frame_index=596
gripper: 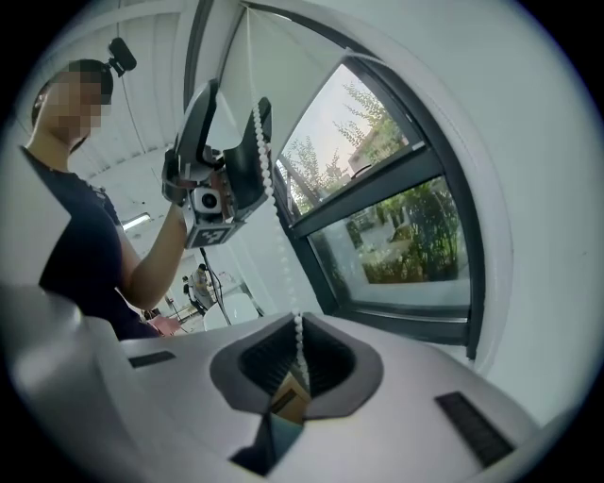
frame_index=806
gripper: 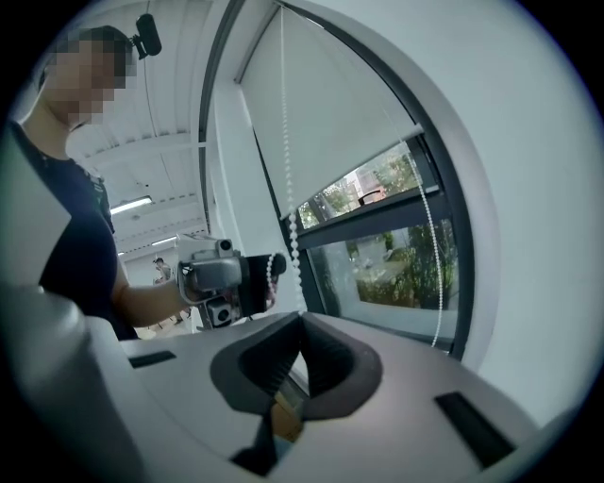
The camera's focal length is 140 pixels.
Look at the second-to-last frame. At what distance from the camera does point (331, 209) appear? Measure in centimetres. around 55.4 cm
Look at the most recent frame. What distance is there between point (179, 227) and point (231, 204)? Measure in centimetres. around 487.5 cm
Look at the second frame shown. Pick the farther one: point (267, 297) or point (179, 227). point (179, 227)
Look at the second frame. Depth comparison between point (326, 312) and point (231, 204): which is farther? point (326, 312)
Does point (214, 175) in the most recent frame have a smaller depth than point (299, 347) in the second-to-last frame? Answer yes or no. no
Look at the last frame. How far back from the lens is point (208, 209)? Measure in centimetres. around 332.5 cm
